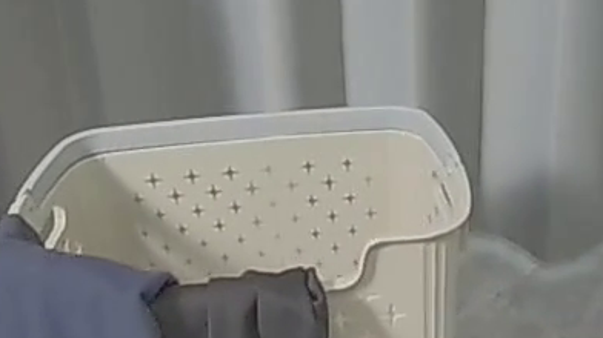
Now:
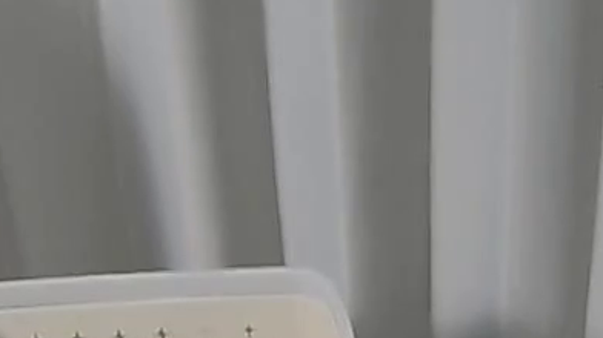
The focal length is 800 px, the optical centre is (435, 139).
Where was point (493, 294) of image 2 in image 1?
[541, 155]
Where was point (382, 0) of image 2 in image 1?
out of view
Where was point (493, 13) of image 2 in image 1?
out of view
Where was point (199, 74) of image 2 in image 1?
out of view
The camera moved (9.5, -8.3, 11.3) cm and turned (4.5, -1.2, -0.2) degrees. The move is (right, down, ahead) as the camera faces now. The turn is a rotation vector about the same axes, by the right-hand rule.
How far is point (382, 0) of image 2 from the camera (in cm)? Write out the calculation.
Same point in image 1: out of view, so can't triangulate
Depth ≈ 83.9 cm
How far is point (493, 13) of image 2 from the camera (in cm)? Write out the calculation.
Same point in image 1: out of view, so can't triangulate
Depth ≈ 84.5 cm
